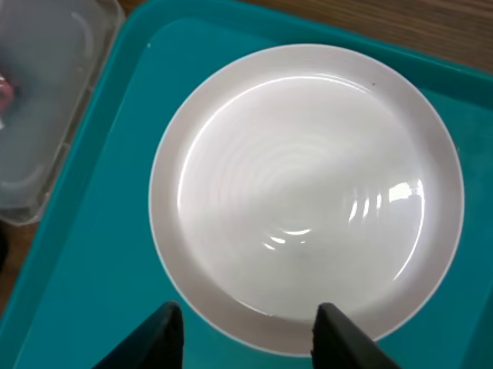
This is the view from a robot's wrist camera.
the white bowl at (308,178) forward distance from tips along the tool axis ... 0.147 m.
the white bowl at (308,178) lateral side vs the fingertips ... Right.
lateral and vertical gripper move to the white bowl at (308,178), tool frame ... Right: 0.039 m, down: 0.022 m.
